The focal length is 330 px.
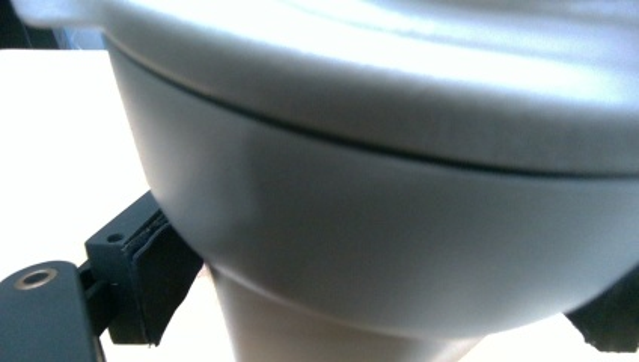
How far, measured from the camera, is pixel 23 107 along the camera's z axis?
0.27m

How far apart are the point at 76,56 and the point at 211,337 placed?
361 millimetres

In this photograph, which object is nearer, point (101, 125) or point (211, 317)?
point (211, 317)

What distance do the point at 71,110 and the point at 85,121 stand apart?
23mm

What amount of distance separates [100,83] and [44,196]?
0.521ft

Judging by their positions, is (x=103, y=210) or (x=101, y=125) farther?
(x=101, y=125)

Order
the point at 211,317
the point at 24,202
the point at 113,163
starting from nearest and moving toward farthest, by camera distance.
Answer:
the point at 211,317 < the point at 24,202 < the point at 113,163

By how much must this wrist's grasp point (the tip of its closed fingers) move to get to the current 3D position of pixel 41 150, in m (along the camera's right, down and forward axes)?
(-0.205, -0.024, 0.116)

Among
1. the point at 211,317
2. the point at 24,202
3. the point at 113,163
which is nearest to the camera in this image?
the point at 211,317

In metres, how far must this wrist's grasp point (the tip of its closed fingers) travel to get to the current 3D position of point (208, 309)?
0.10

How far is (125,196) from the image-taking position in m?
0.20

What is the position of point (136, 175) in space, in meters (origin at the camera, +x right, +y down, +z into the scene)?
(-0.122, -0.004, 0.217)

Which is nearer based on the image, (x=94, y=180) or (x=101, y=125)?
(x=94, y=180)

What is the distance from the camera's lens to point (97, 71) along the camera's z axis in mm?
328

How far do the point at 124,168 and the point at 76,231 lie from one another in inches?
2.24

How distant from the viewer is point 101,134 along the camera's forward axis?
248mm

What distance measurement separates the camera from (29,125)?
9.73 inches

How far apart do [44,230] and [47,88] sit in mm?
186

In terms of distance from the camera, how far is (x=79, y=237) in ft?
0.58

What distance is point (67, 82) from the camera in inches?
12.04

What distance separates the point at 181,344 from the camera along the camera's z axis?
0.461 feet

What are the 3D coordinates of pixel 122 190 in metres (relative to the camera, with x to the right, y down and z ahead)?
(-0.124, 0.006, 0.205)

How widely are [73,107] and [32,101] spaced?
0.114 ft

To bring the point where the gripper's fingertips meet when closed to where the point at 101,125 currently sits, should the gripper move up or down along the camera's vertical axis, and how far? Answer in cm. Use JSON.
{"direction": "up", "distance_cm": 4.6}

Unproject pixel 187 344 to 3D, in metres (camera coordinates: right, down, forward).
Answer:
(-0.057, 0.071, 0.141)

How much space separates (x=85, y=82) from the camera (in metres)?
0.31
